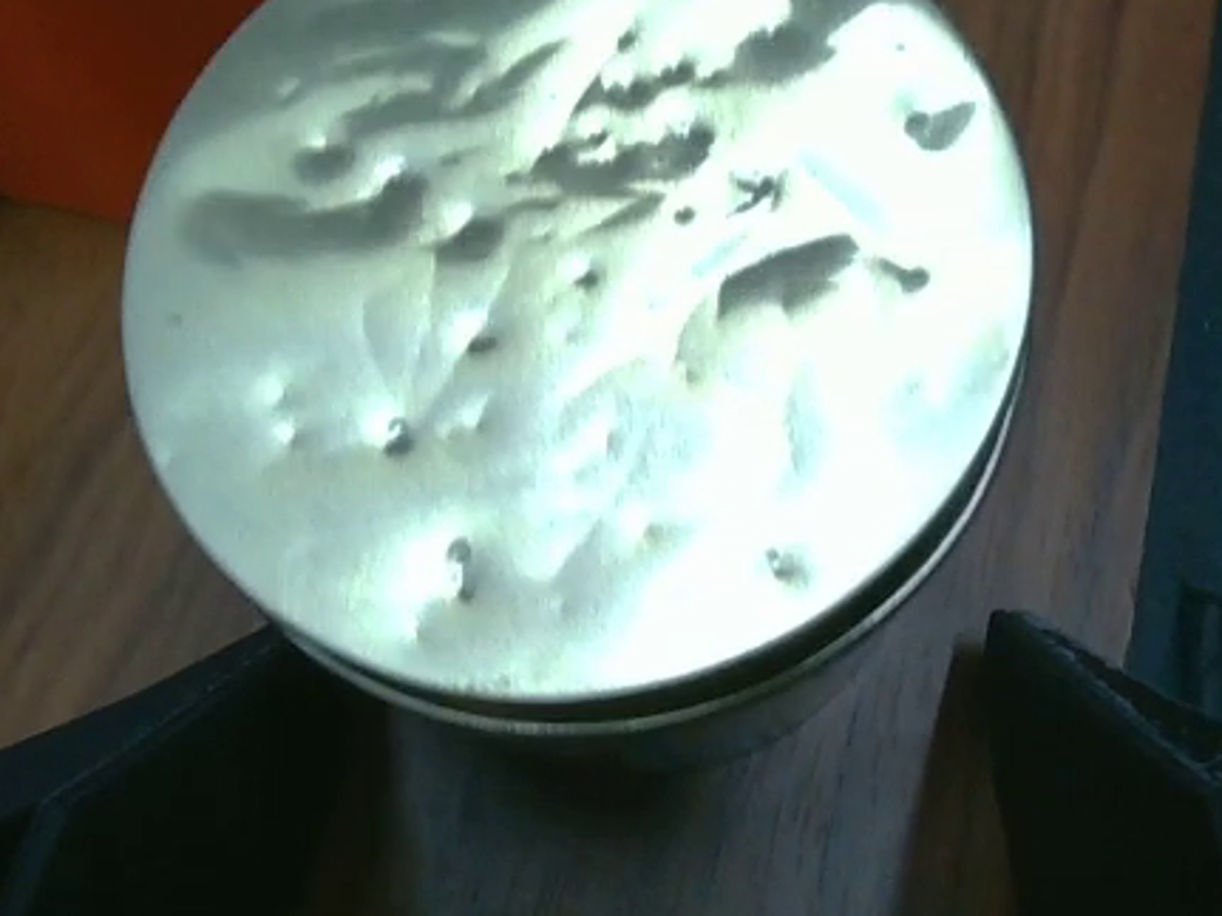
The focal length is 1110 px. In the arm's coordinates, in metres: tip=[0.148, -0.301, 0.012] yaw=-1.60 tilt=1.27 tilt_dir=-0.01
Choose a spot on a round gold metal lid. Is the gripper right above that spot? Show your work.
Round gold metal lid: pixel (579, 279)
Where the gripper would land: (671, 642)
Error right in the picture ≈ -0.003 m
Error up in the picture ≈ 0.014 m
Picture right, in the arm's axes = (cos(yaw), sin(yaw)) = (cos(-1.60), sin(-1.60)) = (-0.029, -1.000)
Picture up, in the arm's axes = (-sin(yaw), cos(yaw)) = (1.000, -0.029)
Move = error right * picture right + error up * picture up = -0.003 * (-0.029, -1.000) + 0.014 * (1.000, -0.029) = (0.014, 0.003) m
Goal = tip + move = (0.148, -0.301) + (0.014, 0.003) = (0.162, -0.298) m
Length of the move = sqrt(0.014^2 + 0.003^2) = 0.014 m
Lined up (within 0.02 m)? 0.014 < 0.02, so yes
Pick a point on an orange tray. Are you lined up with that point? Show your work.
Orange tray: pixel (12, 26)
Where the gripper would land: (671, 642)
Error right in the picture ≈ -0.084 m
Error up in the picture ≈ 0.070 m
Picture right, in the arm's axes = (cos(yaw), sin(yaw)) = (cos(-1.60), sin(-1.60)) = (-0.029, -1.000)
Picture up, in the arm's axes = (-sin(yaw), cos(yaw)) = (1.000, -0.029)
Move = error right * picture right + error up * picture up = -0.084 * (-0.029, -1.000) + 0.070 * (1.000, -0.029) = (0.072, 0.082) m
Goal = tip + move = (0.148, -0.301) + (0.072, 0.082) = (0.220, -0.219) m
Length of the move = sqrt(0.072^2 + 0.082^2) = 0.109 m
Lined up (within 0.02 m)? 0.109 >= 0.02, so no
